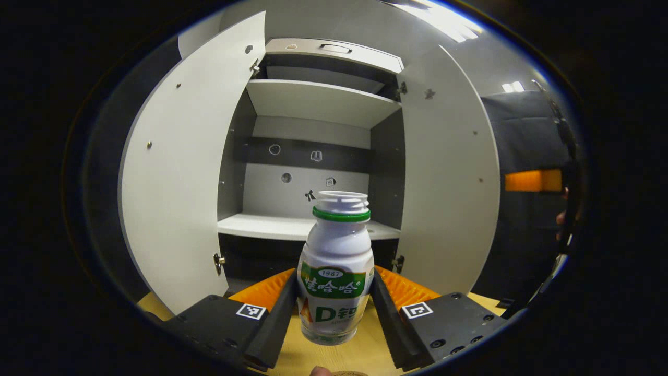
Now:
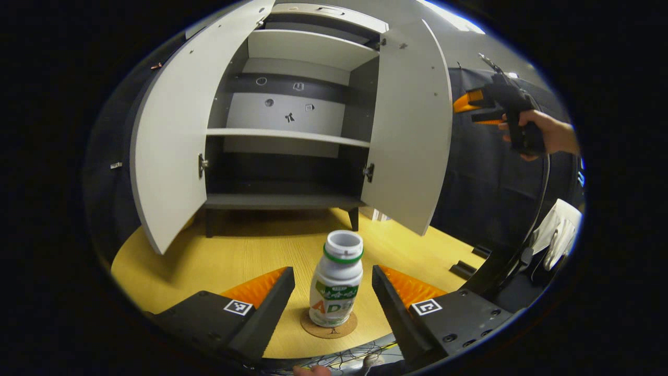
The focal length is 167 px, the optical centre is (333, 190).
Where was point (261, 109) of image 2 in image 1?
[279, 186]
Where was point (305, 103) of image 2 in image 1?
[325, 176]
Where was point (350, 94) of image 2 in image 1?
[373, 160]
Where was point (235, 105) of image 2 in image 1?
[249, 180]
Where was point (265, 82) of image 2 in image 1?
[279, 151]
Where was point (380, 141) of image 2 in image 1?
[412, 233]
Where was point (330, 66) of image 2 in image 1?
[348, 126]
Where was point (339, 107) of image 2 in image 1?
[362, 178]
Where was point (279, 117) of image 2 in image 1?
[299, 195]
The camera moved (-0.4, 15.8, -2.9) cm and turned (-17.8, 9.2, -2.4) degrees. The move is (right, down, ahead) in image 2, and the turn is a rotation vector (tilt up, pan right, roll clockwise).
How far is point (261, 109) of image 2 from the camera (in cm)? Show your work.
Same point in image 1: (279, 186)
Lens distortion: too large to triangulate
Depth ~ 55.1 cm
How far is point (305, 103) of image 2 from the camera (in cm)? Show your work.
Same point in image 1: (325, 176)
Lens distortion: too large to triangulate
Depth ~ 60.7 cm
